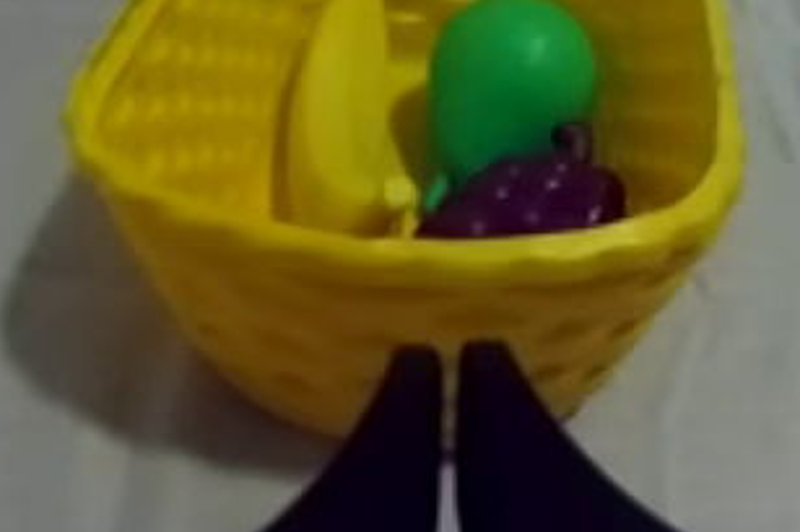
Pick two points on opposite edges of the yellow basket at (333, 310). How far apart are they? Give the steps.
True size ≈ 17.8 cm
Edges: (73, 154), (738, 101)
Apparent size = √((738 − 73)² + (154 − 101)²) = 667 px
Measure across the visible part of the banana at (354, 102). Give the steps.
True size ≈ 4.0 cm
Edges: (289, 102), (393, 102)
Apparent size = 393 − 289 = 104 px
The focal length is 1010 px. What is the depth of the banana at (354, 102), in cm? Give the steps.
Depth = focal length × true size / apparent size = 1010 × 4.0 / 104 = 38.8 cm
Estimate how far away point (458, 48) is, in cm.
37.6
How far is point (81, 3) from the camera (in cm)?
50.0
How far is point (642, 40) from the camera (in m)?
0.364
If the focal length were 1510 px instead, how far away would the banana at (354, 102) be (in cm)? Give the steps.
Depth = focal length × true size / apparent size = 1510 × 4.0 / 104 = 58.1 cm
